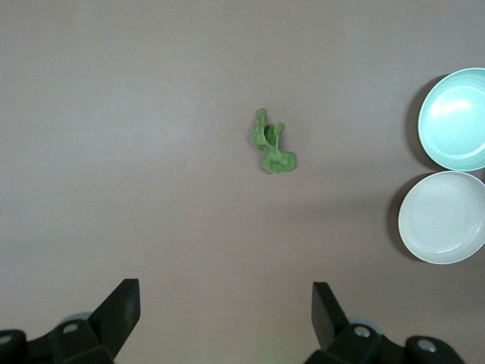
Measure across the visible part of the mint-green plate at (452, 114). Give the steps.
Physical span ~ 18.5 cm
Edge pixels: (451, 73), (451, 169)
Span in pixels = 169 - 73 = 96 px
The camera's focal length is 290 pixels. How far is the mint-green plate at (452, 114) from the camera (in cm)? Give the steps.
Distance from the camera = focal length * physical span / span in pixels = 290 * 18.5 / 96 = 55.9 cm
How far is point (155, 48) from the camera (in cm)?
57.5
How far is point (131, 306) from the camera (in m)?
0.143
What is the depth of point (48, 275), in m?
0.646
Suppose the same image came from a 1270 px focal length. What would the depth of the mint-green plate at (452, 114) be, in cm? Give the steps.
Distance from the camera = focal length * physical span / span in pixels = 1270 * 18.5 / 96 = 244.7 cm
